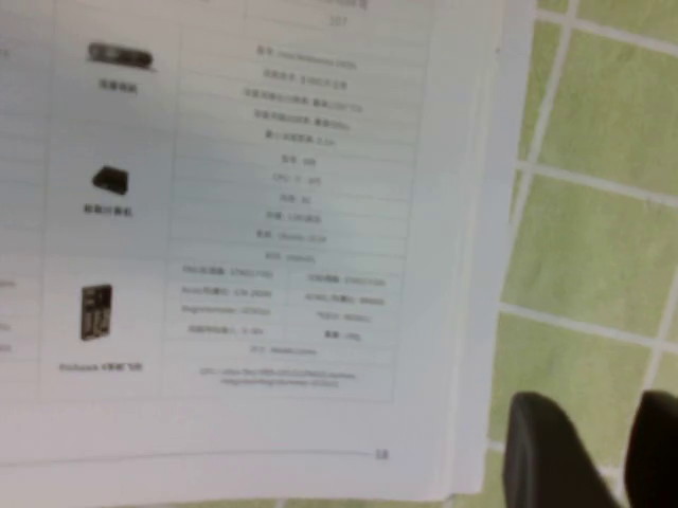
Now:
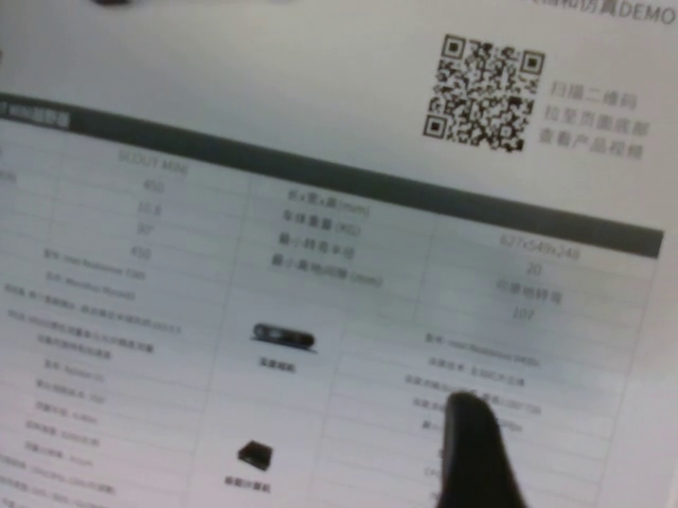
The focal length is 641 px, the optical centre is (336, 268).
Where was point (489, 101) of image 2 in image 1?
out of view
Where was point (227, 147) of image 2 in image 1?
out of view
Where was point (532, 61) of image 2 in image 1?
out of view
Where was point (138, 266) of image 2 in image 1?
out of view
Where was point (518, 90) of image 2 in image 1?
out of view
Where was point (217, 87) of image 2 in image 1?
out of view
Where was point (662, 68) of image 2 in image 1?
out of view
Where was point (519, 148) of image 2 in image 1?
out of view
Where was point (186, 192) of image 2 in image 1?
out of view
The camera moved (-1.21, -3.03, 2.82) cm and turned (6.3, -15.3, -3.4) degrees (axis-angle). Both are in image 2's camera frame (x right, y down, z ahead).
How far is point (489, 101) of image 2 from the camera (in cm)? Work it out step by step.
Match in image 1: out of view, so can't triangulate
Estimated depth ≈ 14.4 cm
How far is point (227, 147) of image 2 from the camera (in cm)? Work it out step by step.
Match in image 1: out of view, so can't triangulate
Estimated depth ≈ 15.1 cm
